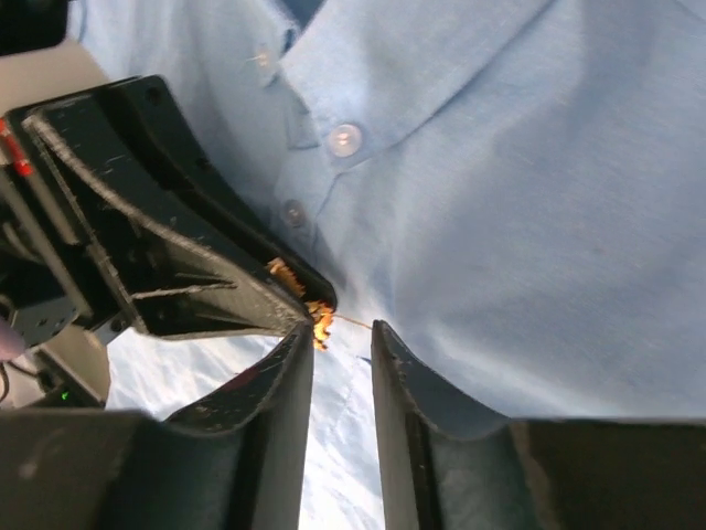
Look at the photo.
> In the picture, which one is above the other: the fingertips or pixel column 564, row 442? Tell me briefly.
The fingertips appear above pixel column 564, row 442 in the picture.
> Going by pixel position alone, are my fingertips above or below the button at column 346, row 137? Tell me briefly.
In the photo, the fingertips are below the button at column 346, row 137.
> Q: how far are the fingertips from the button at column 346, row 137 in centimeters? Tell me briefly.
I estimate 6.8 cm.
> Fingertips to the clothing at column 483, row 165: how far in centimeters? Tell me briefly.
approx 7.4 cm
